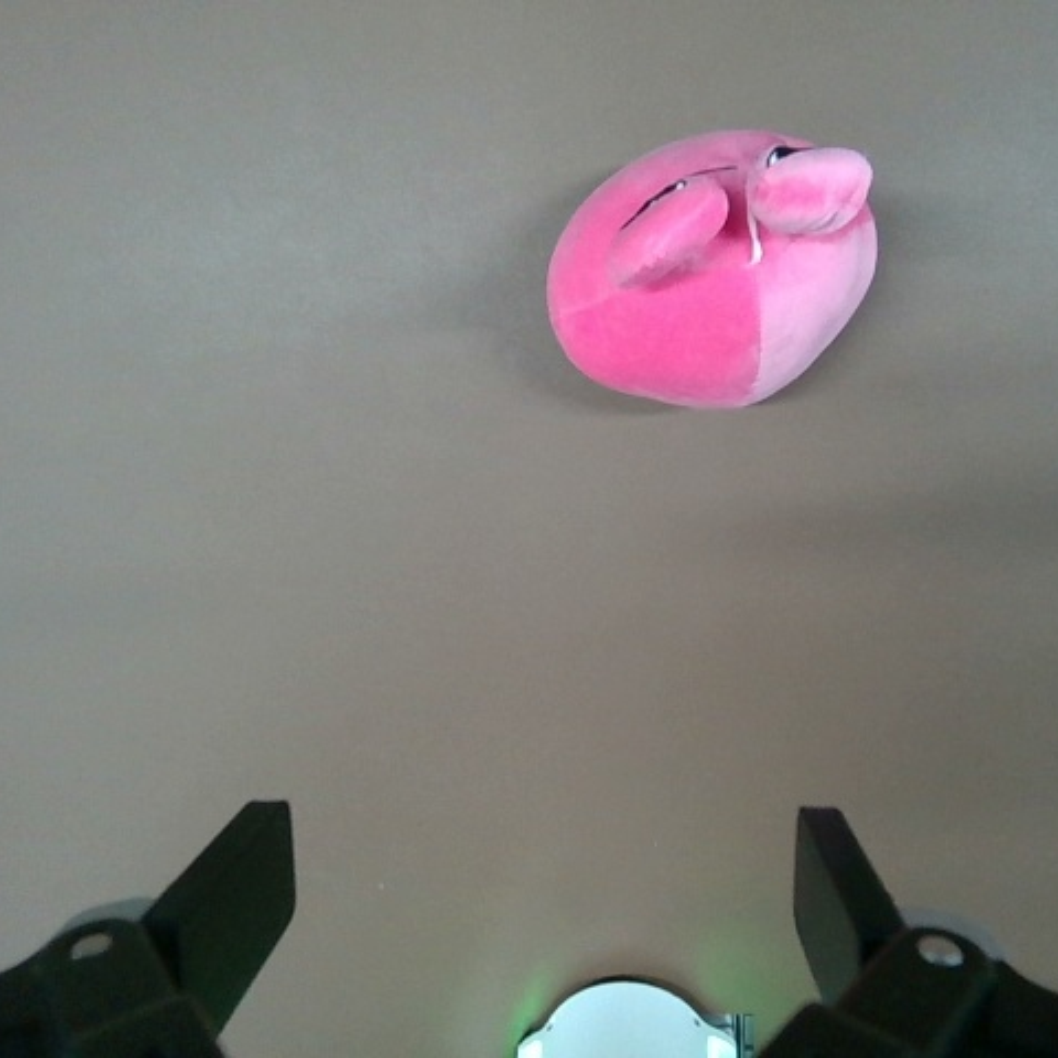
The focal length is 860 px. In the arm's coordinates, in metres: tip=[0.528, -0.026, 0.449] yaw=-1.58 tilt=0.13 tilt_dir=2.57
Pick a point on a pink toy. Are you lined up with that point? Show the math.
Pink toy: at (715, 265)
Spot straight below the gripper: (628, 503)
Error right in the picture ≈ 0.051 m
Error up in the picture ≈ 0.143 m
Picture right, in the arm's axes = (cos(yaw), sin(yaw)) = (cos(-1.58), sin(-1.58)) = (-0.009, -1.000)
Picture up, in the arm's axes = (-sin(yaw), cos(yaw)) = (1.000, -0.009)
Move = error right * picture right + error up * picture up = 0.051 * (-0.009, -1.000) + 0.143 * (1.000, -0.009) = (0.143, -0.052) m
Goal = tip + move = (0.528, -0.026) + (0.143, -0.052) = (0.671, -0.078) m
Length of the move = sqrt(0.143^2 + (-0.052)^2) = 0.152 m
Lined up (within 0.02 m)? 0.152 >= 0.02, so no
